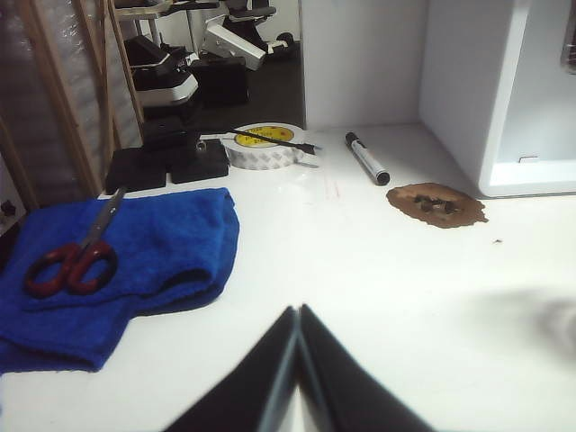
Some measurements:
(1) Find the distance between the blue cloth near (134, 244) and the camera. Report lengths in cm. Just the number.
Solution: 37.6
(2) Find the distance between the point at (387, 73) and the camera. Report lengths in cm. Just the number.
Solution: 62.3
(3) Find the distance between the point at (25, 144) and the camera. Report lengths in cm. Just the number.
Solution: 180.4
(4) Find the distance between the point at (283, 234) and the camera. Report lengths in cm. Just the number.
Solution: 41.1
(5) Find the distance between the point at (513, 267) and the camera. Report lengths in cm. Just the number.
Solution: 34.4
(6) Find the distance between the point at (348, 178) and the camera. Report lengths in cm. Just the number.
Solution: 50.5
